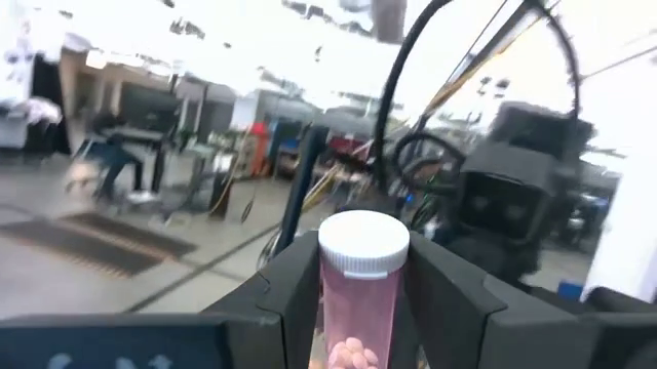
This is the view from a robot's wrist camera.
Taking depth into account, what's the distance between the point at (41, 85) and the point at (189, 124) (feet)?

About 5.6 feet

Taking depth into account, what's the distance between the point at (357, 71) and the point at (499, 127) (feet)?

About 15.4 feet

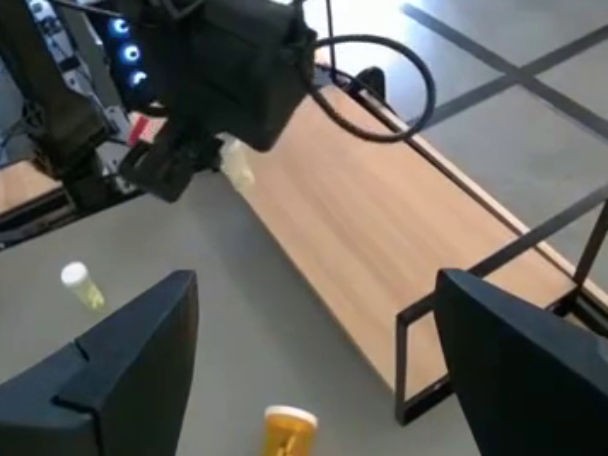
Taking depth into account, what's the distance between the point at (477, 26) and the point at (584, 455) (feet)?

About 8.3 feet

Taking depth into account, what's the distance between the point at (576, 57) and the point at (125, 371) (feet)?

About 7.8 feet

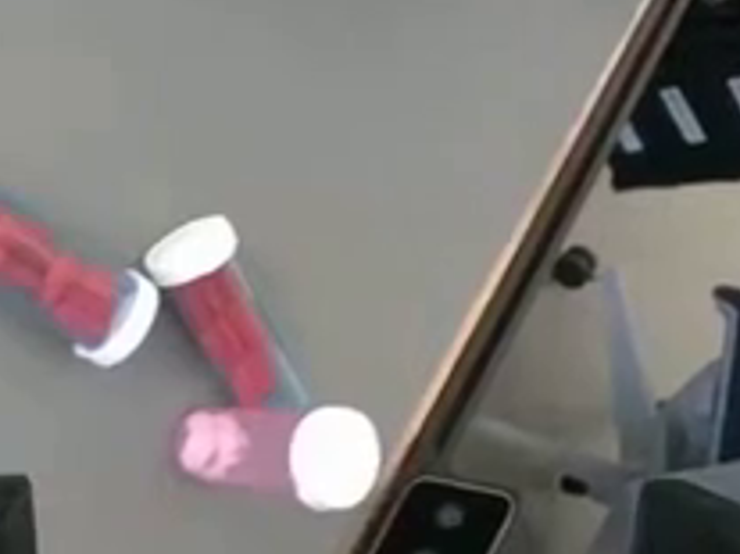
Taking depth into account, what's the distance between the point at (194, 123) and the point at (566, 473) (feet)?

About 4.7 feet

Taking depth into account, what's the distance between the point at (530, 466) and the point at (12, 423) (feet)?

About 4.8 feet

